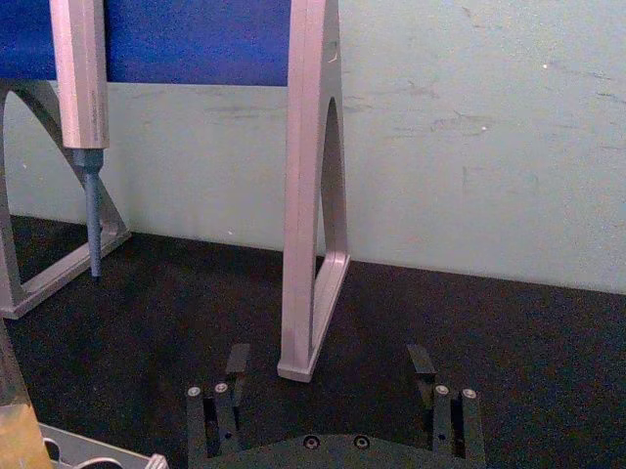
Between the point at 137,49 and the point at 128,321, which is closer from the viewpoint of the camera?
the point at 137,49

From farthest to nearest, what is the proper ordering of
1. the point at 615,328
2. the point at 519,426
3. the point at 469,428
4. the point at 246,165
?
the point at 246,165
the point at 615,328
the point at 519,426
the point at 469,428

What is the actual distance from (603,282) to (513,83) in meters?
0.217

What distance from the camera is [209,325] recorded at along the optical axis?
1.130ft

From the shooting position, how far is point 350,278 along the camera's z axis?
39.9cm

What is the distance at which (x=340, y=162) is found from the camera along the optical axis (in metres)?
0.324

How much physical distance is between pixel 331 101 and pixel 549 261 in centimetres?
27.6

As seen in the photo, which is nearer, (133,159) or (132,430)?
(132,430)

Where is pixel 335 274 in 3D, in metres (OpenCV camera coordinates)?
(0.024, 0.039, 0.378)

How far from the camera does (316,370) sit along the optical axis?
0.298m

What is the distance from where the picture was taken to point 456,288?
1.250 feet

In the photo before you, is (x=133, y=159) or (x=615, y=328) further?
(x=133, y=159)

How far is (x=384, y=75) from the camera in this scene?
340 millimetres

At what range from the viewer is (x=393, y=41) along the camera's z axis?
326 mm

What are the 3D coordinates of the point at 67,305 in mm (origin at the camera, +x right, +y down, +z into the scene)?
(-238, 69, 373)

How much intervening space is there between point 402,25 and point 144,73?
0.685ft

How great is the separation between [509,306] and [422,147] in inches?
6.67

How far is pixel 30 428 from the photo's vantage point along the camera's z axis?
0.162 m

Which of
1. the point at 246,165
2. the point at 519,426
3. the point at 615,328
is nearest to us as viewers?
the point at 519,426

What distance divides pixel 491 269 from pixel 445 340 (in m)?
0.119

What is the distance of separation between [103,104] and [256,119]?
159 millimetres

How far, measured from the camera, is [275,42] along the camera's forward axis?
23.4 cm

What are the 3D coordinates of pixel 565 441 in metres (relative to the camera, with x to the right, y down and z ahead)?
(0.162, 0.132, 0.243)
